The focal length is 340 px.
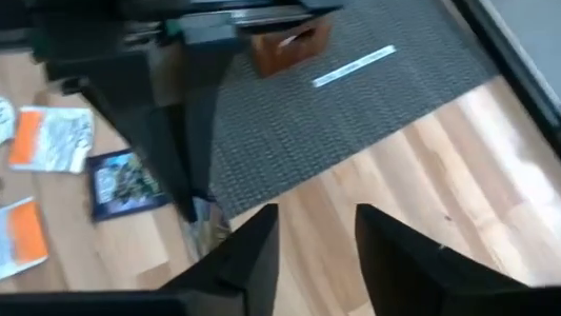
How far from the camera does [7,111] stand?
35.1 cm

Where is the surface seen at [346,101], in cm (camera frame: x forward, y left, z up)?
(36.6, -7.2, 6.0)

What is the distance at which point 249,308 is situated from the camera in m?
0.063

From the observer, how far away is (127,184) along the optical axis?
33.1 cm

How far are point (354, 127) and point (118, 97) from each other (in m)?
0.274

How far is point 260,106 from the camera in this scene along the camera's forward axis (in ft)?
1.187

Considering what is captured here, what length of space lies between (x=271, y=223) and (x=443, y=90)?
1.146 ft

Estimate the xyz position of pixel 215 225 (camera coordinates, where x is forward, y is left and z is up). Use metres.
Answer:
(0.143, 0.027, -0.028)

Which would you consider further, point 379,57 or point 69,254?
point 379,57

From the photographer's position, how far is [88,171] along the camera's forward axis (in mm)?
334

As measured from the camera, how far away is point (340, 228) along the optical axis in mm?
329

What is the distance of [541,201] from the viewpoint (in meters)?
0.339

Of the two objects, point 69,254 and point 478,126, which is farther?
point 478,126

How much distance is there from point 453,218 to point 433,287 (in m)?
0.312

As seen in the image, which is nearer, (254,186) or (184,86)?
(184,86)

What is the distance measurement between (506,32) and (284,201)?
316 mm

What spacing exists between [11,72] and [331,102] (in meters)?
0.341

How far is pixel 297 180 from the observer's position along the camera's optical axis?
34.0 centimetres

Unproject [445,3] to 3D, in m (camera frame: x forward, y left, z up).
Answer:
(0.404, -0.199, 0.186)

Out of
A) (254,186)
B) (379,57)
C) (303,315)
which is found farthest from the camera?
(379,57)

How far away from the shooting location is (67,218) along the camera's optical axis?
0.324 m

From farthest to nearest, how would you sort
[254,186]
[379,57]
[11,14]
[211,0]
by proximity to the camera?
1. [379,57]
2. [254,186]
3. [211,0]
4. [11,14]

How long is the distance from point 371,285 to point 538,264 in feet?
1.091
